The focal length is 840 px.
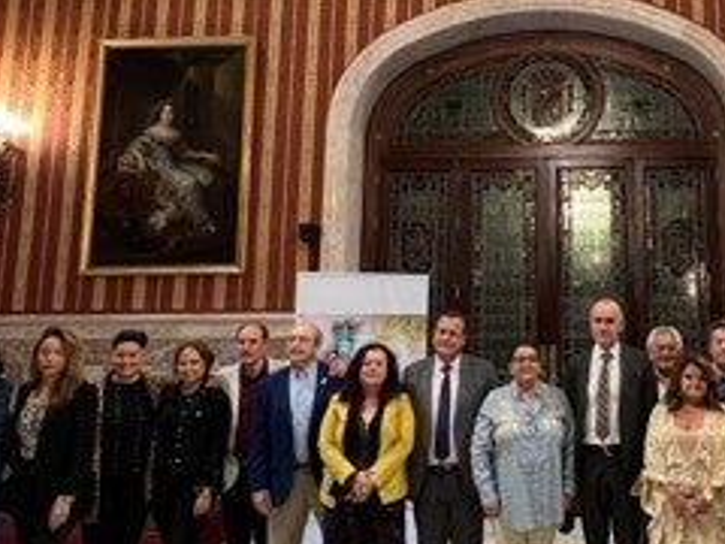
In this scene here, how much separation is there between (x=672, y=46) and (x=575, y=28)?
937mm

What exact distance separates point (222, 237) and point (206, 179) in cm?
51

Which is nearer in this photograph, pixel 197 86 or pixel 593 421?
pixel 593 421

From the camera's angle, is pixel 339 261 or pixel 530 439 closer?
pixel 530 439

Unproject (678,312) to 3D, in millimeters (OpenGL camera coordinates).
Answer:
(2725, -381, -7001)

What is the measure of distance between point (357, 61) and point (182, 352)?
3.46 meters

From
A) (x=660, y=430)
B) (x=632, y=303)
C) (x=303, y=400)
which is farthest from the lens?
(x=632, y=303)

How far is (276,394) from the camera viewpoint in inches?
196

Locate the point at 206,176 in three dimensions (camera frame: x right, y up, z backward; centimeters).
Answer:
(-123, 82, -754)

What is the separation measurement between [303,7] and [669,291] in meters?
4.06

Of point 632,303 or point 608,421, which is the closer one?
point 608,421

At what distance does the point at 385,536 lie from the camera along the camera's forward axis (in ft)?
14.6

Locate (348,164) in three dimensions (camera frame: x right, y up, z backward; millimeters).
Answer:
(-83, 922, -7382)

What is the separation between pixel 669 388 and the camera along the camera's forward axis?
4.02 metres

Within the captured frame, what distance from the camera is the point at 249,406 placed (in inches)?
206

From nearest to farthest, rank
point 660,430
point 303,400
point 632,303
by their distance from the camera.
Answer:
1. point 660,430
2. point 303,400
3. point 632,303

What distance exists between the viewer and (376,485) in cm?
441

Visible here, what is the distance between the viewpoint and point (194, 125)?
761 centimetres

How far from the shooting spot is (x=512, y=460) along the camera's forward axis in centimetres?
423

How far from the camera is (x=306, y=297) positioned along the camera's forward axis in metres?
6.51

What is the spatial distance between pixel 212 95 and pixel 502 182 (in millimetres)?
2581

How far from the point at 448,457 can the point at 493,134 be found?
3.89m

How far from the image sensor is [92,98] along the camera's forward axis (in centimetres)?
784
